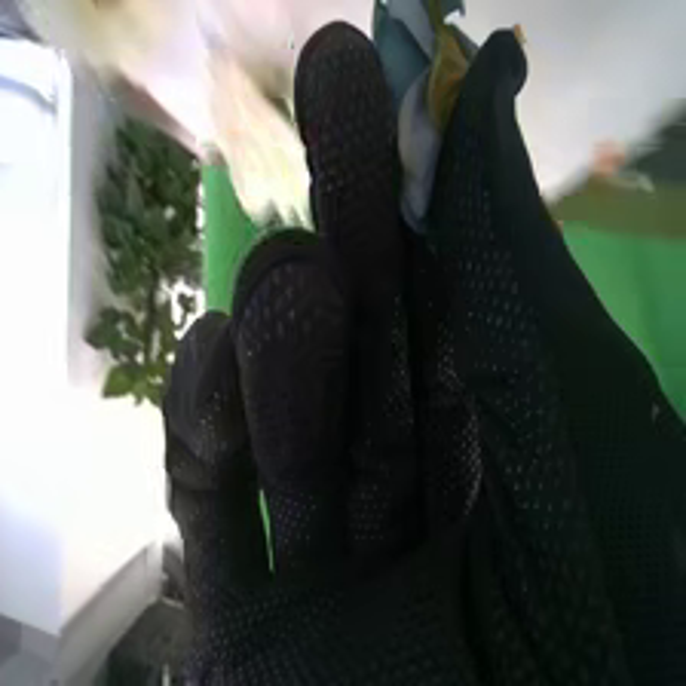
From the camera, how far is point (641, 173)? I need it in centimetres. 20.9
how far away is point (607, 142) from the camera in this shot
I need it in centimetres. 19.3
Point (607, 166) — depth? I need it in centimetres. 21.2
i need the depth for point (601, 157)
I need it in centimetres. 20.7
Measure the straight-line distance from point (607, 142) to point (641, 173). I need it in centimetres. 3.6
